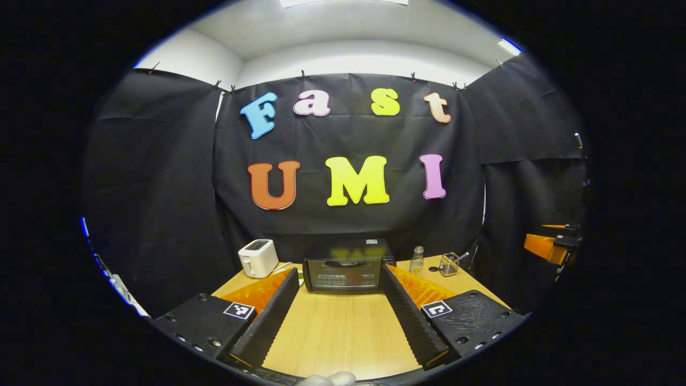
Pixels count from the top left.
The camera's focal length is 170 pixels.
what's the real distance the white toaster at (258, 258) to the black electric oven at (345, 265)
Answer in mm. Format: JSON Answer: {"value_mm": 388}
what's the real distance point (297, 186) to point (411, 277)
Answer in mm. Format: JSON Answer: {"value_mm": 842}
what's the real distance point (431, 179) to point (453, 151)
Answer in mm. Format: JSON Answer: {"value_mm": 272}
